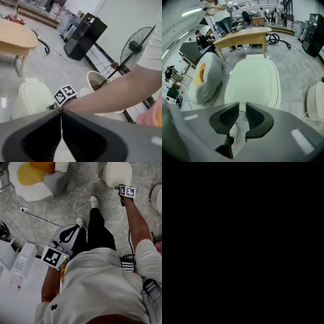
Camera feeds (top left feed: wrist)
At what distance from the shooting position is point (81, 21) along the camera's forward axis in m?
2.05

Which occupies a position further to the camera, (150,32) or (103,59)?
(103,59)

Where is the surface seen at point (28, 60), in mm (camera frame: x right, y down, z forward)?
(-765, -290, 1343)

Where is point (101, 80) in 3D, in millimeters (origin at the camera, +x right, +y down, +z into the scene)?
(339, -14, 1775)

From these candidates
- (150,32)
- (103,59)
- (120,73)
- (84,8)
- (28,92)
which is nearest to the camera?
(28,92)

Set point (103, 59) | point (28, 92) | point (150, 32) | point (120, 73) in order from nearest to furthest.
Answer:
1. point (28, 92)
2. point (150, 32)
3. point (120, 73)
4. point (103, 59)

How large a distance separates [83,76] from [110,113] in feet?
2.81

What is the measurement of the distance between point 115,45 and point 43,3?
3.06 meters

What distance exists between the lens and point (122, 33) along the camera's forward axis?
2.43m

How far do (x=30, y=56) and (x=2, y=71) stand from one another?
0.58 meters

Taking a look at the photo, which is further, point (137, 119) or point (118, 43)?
point (118, 43)

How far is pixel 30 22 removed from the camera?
7.526 feet

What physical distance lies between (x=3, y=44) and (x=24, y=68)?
0.56 meters

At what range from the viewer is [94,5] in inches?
110.34

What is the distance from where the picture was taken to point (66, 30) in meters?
2.73

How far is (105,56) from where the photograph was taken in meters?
2.62

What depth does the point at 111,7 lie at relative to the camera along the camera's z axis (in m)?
2.58

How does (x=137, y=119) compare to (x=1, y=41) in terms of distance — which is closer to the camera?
(x=1, y=41)

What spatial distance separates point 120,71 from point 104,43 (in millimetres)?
949

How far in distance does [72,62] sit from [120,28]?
5.171 feet

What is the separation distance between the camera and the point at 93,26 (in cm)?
192.1

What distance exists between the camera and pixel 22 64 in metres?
0.98

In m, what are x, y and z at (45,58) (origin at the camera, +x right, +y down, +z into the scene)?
(-0.610, -0.387, 1.661)
